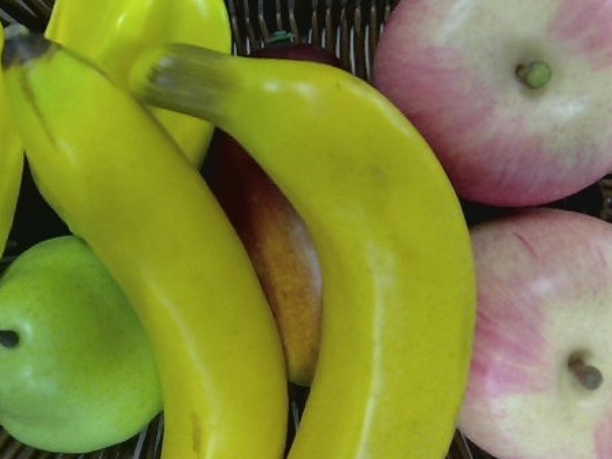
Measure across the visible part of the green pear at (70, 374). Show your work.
Physical span ≈ 7.0 cm
Endpoints: (13, 263), (107, 445)
Span in pixels = √((107 − 13)² + (445 − 263)²) = 205 px
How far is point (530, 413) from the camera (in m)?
0.183
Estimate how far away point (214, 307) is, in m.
0.179
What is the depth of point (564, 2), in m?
0.179
